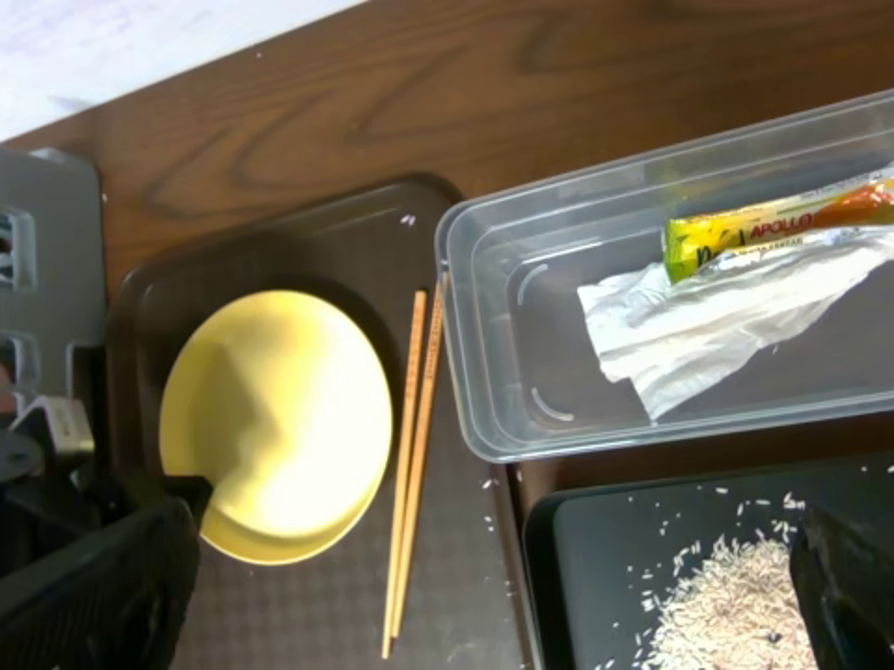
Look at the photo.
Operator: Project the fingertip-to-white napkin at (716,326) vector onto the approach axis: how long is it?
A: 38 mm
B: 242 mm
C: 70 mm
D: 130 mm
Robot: B
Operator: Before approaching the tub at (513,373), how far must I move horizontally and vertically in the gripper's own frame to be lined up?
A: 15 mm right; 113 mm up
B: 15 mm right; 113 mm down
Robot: B
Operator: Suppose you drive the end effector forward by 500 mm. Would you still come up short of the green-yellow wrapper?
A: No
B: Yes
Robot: A
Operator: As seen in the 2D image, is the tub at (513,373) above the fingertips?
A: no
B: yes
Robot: B
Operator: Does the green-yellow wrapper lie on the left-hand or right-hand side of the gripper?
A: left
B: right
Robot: B
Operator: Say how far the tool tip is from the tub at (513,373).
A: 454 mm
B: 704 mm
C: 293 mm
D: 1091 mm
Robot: C
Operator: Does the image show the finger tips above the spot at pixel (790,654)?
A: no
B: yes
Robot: B
